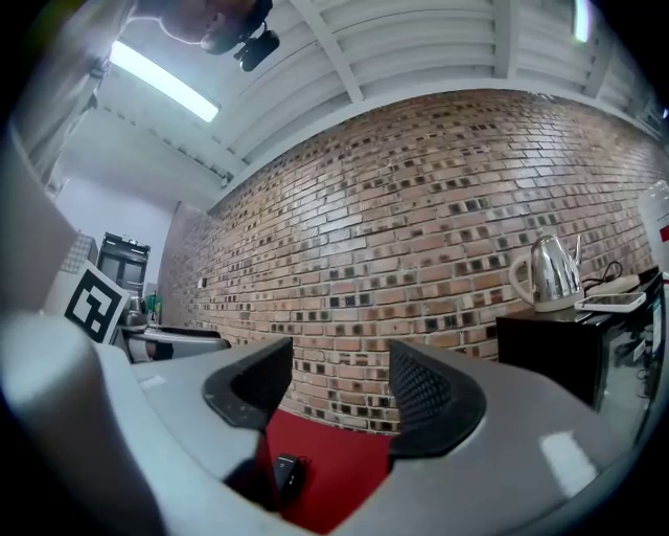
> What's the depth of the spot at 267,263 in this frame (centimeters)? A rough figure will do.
93 cm
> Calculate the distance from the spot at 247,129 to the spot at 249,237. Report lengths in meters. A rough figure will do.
1.38 m
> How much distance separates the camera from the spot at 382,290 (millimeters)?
598 mm
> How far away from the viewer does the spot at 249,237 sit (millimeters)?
1094 mm
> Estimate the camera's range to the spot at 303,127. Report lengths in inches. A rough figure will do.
49 in
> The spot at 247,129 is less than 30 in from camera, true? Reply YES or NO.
NO
